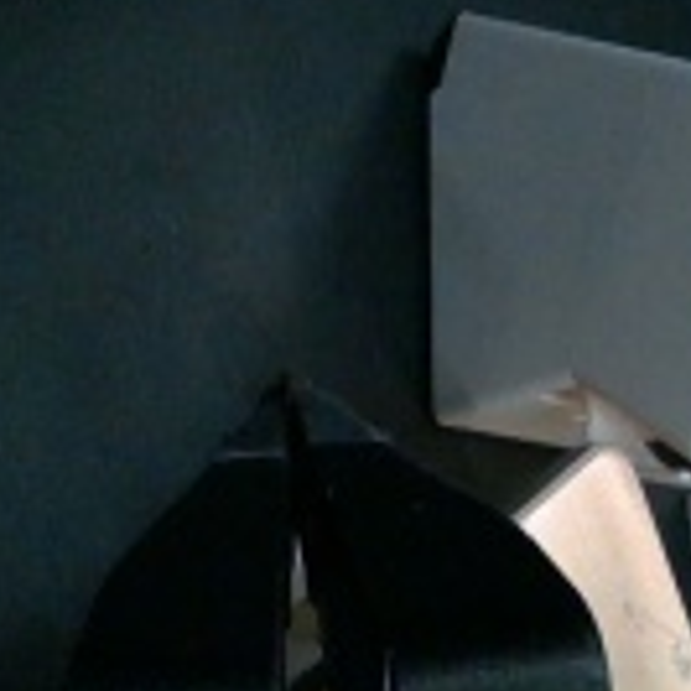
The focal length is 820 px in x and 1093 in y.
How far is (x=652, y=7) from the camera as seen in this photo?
0.335 m

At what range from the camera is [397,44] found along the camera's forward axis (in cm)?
27.2

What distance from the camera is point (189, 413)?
22.4cm

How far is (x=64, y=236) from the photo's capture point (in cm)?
21.2

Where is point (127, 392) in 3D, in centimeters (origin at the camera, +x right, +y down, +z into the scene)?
(-5.9, 0.9, 21.6)

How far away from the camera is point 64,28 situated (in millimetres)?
218

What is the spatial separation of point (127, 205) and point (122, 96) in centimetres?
2.4

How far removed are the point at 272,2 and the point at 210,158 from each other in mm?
45

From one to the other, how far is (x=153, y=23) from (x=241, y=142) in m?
0.036

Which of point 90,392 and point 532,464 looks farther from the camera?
point 532,464

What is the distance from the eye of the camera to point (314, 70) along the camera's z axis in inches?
10.05

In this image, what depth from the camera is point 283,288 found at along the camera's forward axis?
24.2 centimetres

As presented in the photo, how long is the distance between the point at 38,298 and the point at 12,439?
28 mm

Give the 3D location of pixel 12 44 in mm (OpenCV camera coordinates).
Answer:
(-90, -61, 210)

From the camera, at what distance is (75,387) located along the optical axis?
20.9 centimetres

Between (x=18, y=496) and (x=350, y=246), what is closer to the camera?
(x=18, y=496)
